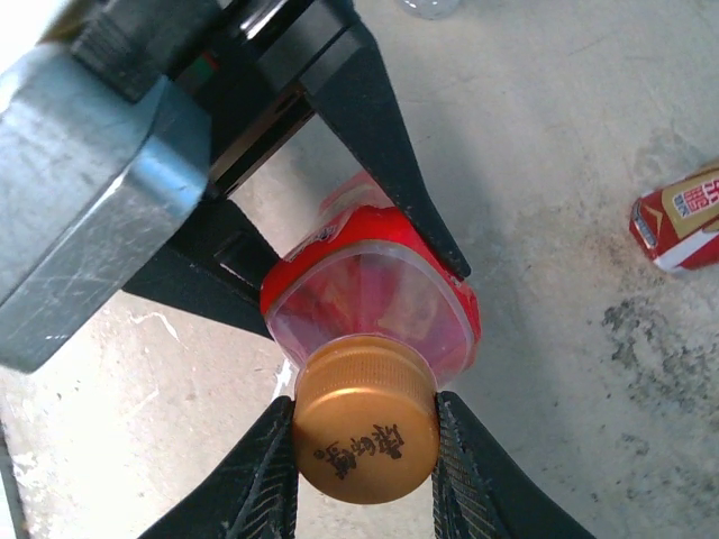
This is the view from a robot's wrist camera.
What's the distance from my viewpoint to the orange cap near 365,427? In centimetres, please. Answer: 7.7 cm.
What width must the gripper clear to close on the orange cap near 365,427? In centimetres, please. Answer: 2.8 cm.
